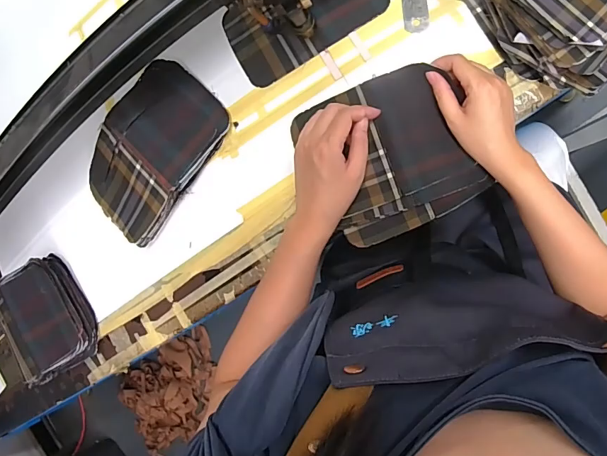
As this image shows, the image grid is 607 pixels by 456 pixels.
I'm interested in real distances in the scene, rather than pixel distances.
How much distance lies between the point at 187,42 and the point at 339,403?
18.56 inches

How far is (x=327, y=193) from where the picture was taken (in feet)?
1.439

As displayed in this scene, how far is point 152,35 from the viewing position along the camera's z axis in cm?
37.5

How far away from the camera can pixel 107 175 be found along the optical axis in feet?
1.705

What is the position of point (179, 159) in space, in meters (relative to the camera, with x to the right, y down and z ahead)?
(-0.146, -0.073, 0.487)

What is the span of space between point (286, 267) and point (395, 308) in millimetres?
143

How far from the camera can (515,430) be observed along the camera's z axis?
0.227 metres

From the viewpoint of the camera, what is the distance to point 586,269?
368mm

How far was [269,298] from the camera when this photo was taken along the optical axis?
1.521ft

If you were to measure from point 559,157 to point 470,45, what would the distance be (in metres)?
0.339

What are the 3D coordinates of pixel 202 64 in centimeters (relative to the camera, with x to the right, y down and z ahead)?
(-13.8, -20.1, 52.5)

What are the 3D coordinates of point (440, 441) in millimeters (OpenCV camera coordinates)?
(73, 133, 234)

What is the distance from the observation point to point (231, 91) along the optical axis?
513mm

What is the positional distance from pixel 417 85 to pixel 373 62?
6.6 cm

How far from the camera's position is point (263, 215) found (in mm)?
507

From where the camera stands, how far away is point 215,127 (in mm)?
495

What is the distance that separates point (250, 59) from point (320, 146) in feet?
0.552
